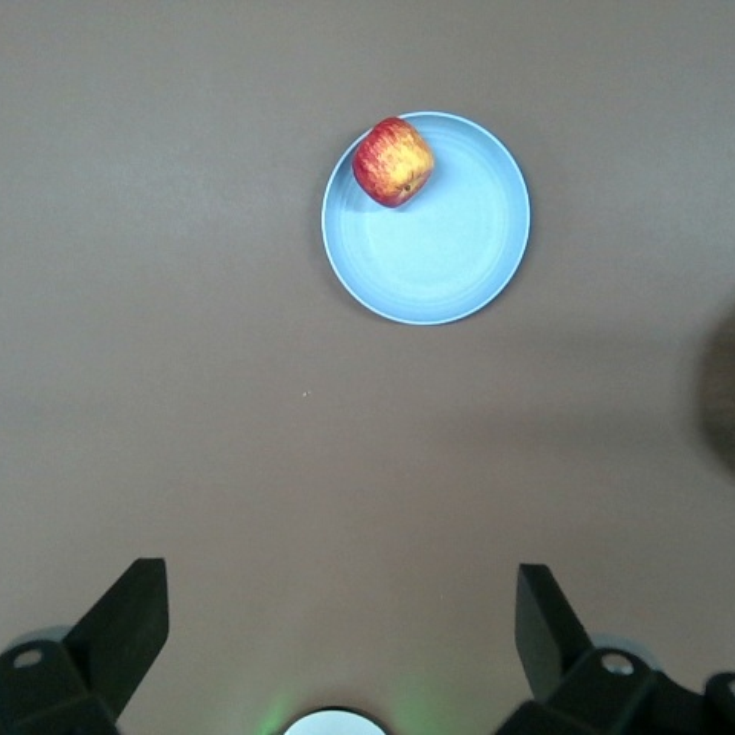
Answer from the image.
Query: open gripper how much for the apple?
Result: Approximately 0.068 m.
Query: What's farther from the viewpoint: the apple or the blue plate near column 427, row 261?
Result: The blue plate.
